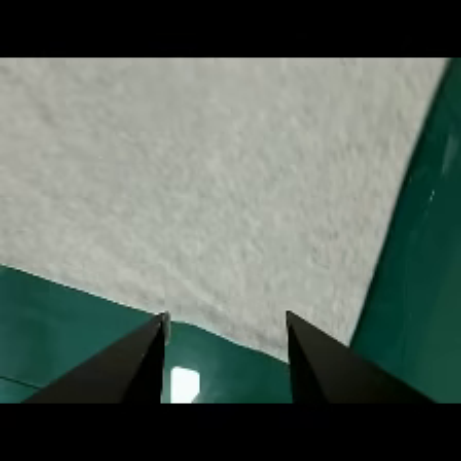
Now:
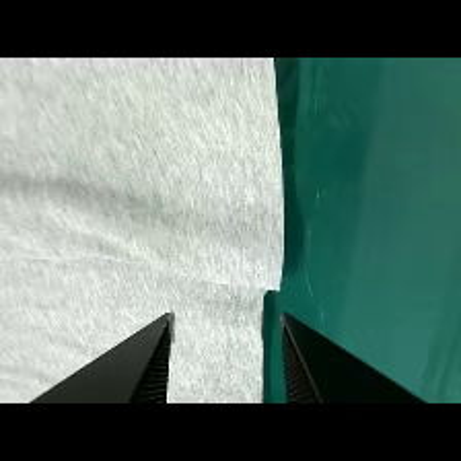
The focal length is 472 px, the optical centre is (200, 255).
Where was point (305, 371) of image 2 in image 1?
on the gripper
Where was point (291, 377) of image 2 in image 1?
on the gripper
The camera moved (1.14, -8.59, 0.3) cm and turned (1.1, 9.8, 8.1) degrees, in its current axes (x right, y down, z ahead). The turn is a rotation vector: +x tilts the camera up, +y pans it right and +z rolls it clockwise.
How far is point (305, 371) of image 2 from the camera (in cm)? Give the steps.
Same point in image 1: it moves with the camera, so can't triangulate
Estimated depth ≈ 13.2 cm
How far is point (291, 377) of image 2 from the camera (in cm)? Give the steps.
Same point in image 1: it moves with the camera, so can't triangulate
Estimated depth ≈ 14.5 cm
